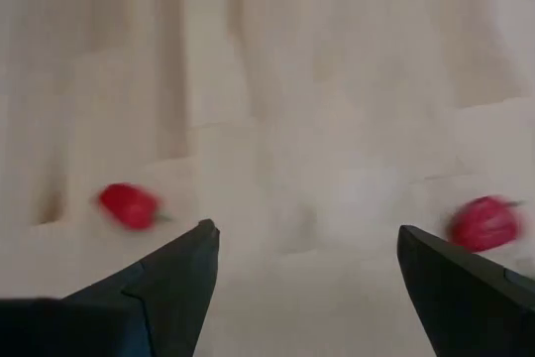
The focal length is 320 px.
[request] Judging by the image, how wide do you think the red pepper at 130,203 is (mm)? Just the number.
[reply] 23
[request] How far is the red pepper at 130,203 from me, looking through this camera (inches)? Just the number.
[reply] 7.6
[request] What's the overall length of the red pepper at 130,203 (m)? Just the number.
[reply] 0.036
